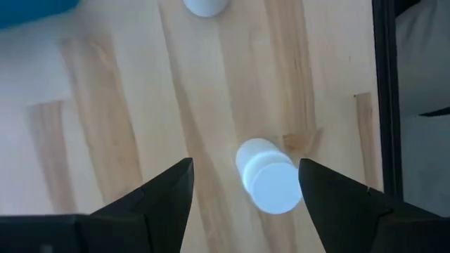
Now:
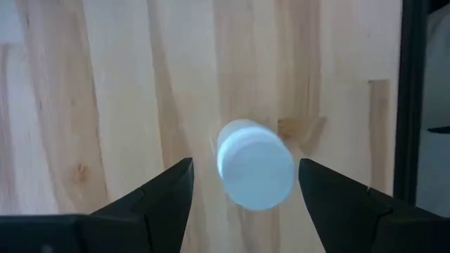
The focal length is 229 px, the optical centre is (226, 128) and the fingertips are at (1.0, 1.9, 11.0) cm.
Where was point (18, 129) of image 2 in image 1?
[75, 169]
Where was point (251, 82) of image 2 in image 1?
[258, 108]
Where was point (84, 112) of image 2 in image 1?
[126, 149]
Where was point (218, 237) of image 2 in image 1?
[244, 237]
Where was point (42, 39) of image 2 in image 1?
[87, 92]
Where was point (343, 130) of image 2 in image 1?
[337, 137]
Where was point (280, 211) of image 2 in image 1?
[293, 211]
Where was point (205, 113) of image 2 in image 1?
[224, 137]
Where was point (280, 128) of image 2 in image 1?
[285, 142]
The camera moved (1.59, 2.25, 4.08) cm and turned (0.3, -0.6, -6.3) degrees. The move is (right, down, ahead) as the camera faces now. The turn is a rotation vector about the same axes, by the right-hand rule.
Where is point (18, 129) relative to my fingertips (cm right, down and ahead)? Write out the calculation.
Same point in image 1: (75, 169)
Lens distortion: small
With the camera's turn undone = (75, 169) rotated by (-0.3, 0.6, 6.3) degrees = (75, 153)
Shift in x = 75 - 18 = 57 px
Pixels from centre = 75 - 226 = -151 px
Depth = (focal length * move right - pixels from centre * move ahead) / shift = (229 * 1.59 - (-151) * 4.08) / 57 = (364.11 - (-616.08)) / 57 = 980.19 / 57 = 17.2 cm
Right of the camera: about -15.9 cm
Down from the camera: about 0.1 cm
From the fingertips = (right, down, depth) - fingertips = (-15.9, 0.1, 17.2) - (1.0, 1.9, 11.0) = (-16.9, -1.8, 6.2) cm
Would the fingertips close on that exact spot? no
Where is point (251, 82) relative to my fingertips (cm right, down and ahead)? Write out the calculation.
Same point in image 1: (258, 108)
Lens distortion: small
With the camera's turn undone = (258, 108) rotated by (-0.3, 0.6, 6.3) degrees = (262, 113)
Shift in y = 113 - 82 = 31 px
Pixels from centre = 113 - 128 = -15 px
Depth = (focal length * move down - pixels from centre * move ahead) / shift = (229 * 2.25 - (-15) * 4.08) / 31 = (515.25 - (-61.2)) / 31 = 576.45 / 31 = 18.6 cm
Right of the camera = (x - centre x) * depth / focal length = (251 - 226) * 18.6 / 229 = 2.0 cm
Down from the camera = (y - centre y) * depth / focal length = (82 - 128) * 18.6 / 229 = -3.7 cm
From the fingertips = (right, down, depth) - fingertips = (2.0, -3.7, 18.6) - (1.0, 1.9, 11.0) = (1.0, -5.6, 7.6) cm
Would the fingertips close on that exact spot? no
